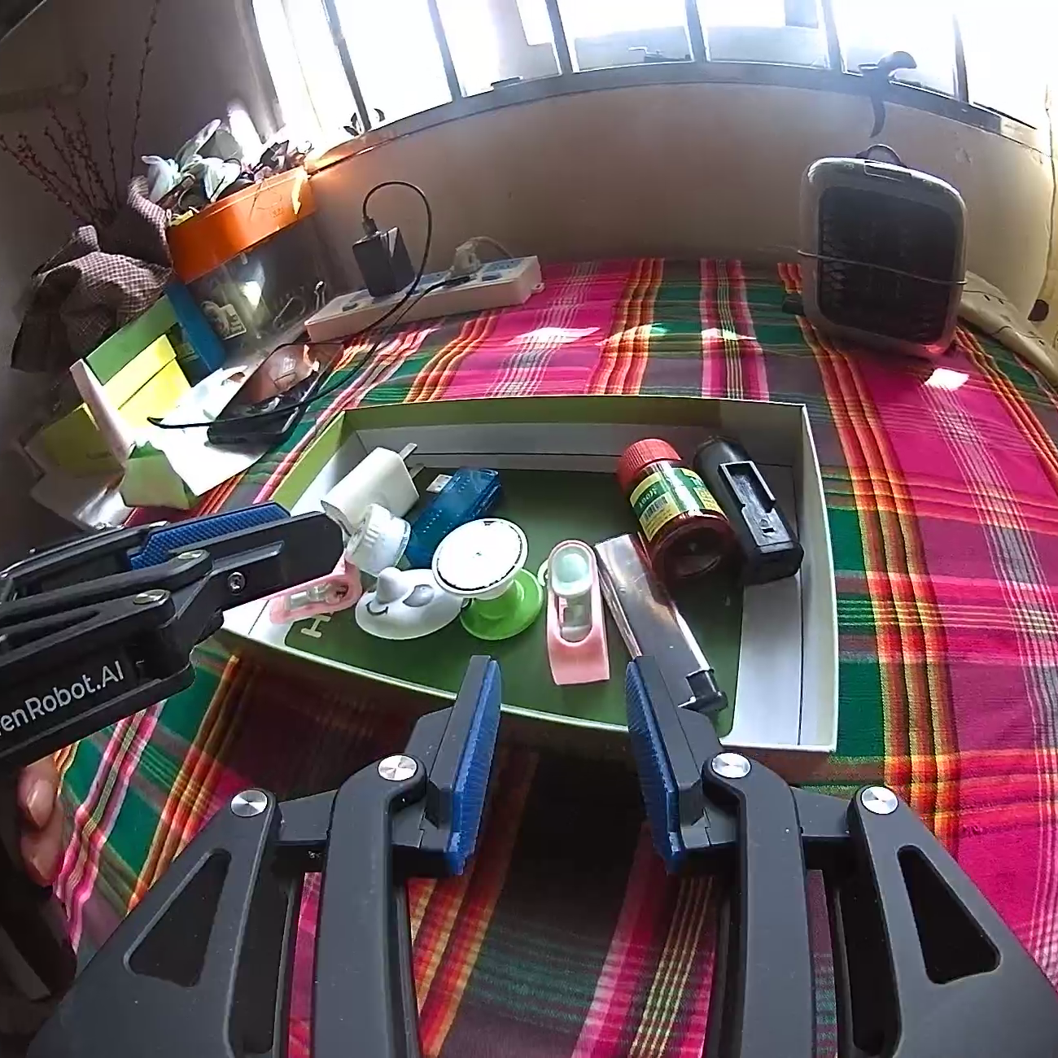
If this shot were printed on clear film and looked at from the front, would the white panda-face dome appear on the left or right of the red-capped brown bottle located at (x=675, y=513)?
left
Which way, left or right in the image, would the red-capped brown bottle located at (x=675, y=513) be shoved if the white panda-face dome were pushed straight into it?
right
To line the silver lighter up vertically with the white charger in the picture, must the silver lighter slide to the right?
no
If you rotated the image a full 360 degrees, which side of the white charger would the silver lighter be on, left or right?
right
